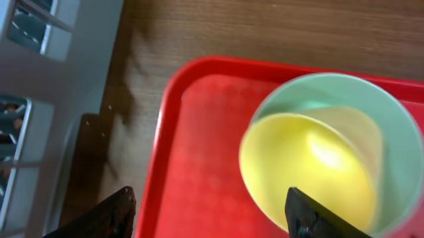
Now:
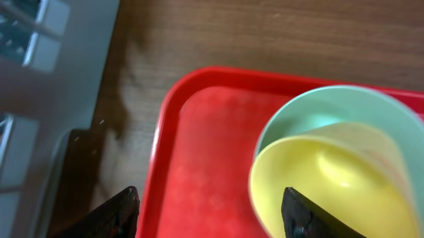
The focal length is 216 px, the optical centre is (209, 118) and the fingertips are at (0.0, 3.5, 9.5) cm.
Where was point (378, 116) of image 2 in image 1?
[364, 103]
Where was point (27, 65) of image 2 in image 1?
[43, 54]
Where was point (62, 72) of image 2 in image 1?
[74, 61]
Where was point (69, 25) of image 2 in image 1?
[79, 18]
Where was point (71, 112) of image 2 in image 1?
[82, 98]
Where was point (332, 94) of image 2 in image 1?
[321, 81]
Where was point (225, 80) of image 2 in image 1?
[224, 68]
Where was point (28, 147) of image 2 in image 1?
[45, 129]
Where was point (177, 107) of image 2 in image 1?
[179, 94]
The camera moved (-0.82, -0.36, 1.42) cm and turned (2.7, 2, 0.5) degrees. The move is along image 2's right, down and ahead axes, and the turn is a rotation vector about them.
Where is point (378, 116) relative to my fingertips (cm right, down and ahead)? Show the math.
Match in image 1: (364, 103)
Lens distortion: small
Corrected for the turn = (364, 103) rotated by (-2.7, -2, -0.5) degrees = (352, 112)
Parallax in x = 352 - 378 = -26 px
Pixels from centre = 352 - 209 = 143 px
Depth = (focal length * move right - pixels from centre * move ahead) / parallax = (216 * (-0.82) - 143 * 1.42) / (-26) = (-177.12 - 203.06) / (-26) = -380.18 / (-26) = 14.6 cm
Right of the camera: about 11.6 cm
Down from the camera: about -0.1 cm
From the fingertips = (right, down, depth) - fingertips = (11.6, -0.1, 14.6) - (0.0, 3.5, 9.5) = (11.6, -3.6, 5.1) cm
Between the fingers? no
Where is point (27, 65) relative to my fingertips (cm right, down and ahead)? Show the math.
Match in image 1: (43, 54)
Lens distortion: small
Corrected for the turn = (43, 54) rotated by (-2.7, -2, -0.5) degrees = (32, 65)
Parallax in x = 32 - 27 = 5 px, too small to triangulate
Depth by eye: about 14.8 cm
Right of the camera: about -12.7 cm
Down from the camera: about -3.7 cm
From the fingertips = (right, down, depth) - fingertips = (-12.7, -3.7, 14.8) - (0.0, 3.5, 9.5) = (-12.7, -7.2, 5.3) cm
Between the fingers? no
